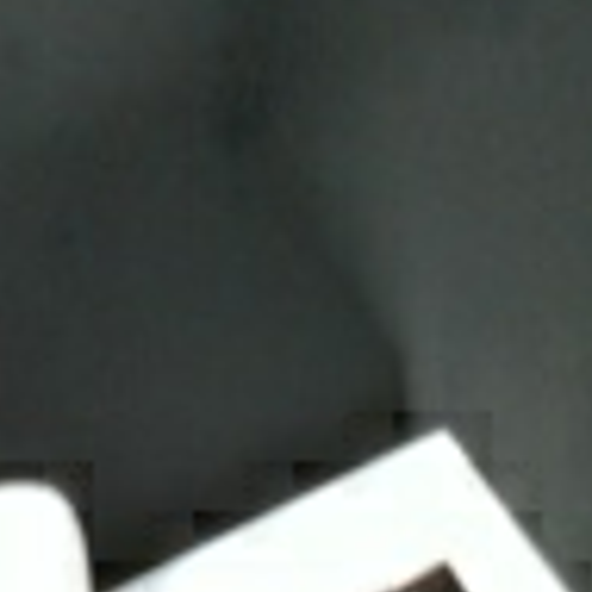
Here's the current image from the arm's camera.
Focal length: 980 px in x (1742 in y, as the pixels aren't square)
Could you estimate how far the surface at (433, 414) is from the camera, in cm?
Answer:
13.3
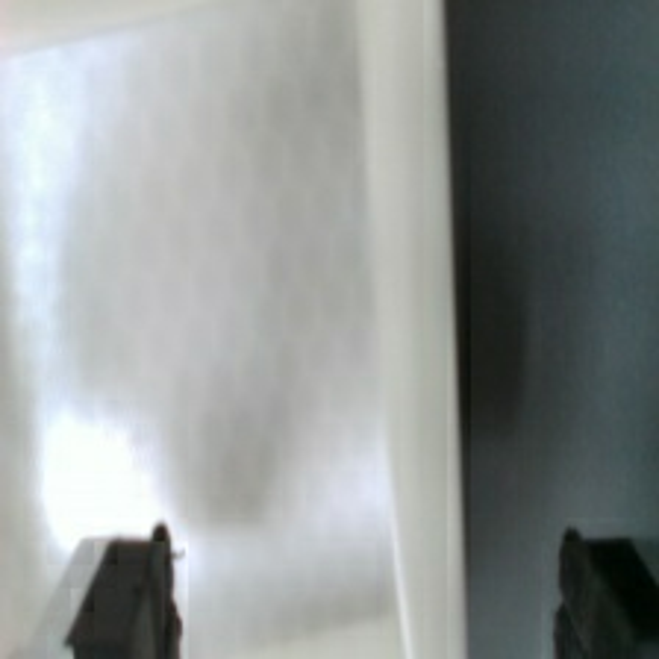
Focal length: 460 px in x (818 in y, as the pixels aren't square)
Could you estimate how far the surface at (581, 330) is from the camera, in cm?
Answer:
10.1
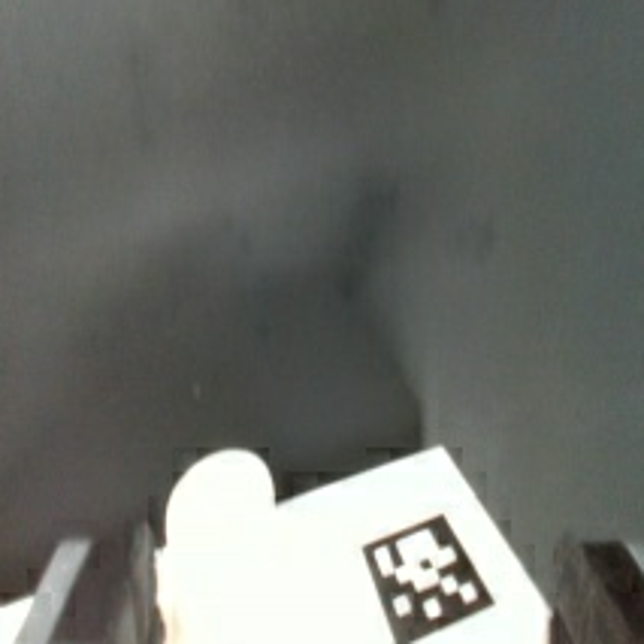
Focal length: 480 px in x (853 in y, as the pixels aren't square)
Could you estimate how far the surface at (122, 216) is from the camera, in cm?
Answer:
10.1
